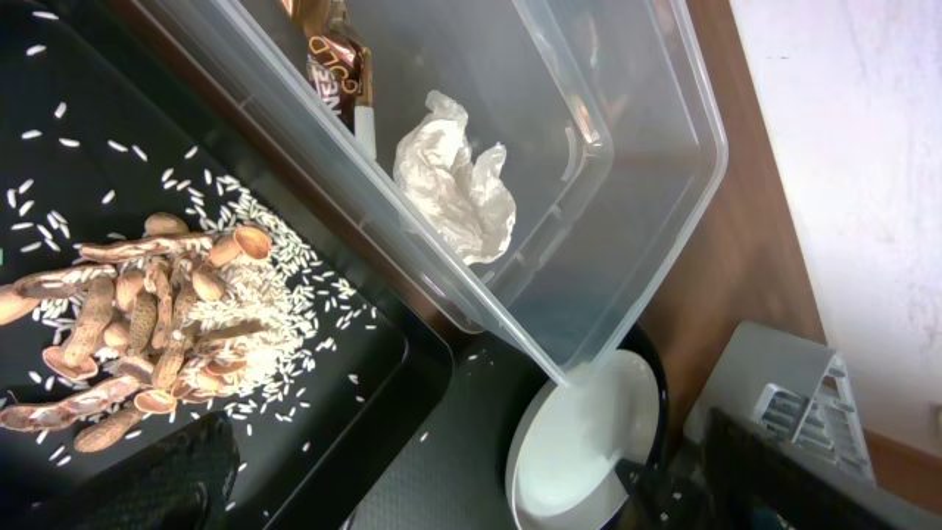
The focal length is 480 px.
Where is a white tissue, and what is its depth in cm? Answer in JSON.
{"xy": [457, 190], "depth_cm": 25.3}
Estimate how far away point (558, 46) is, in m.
0.323
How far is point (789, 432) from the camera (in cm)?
50.1
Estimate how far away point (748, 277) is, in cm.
58.9
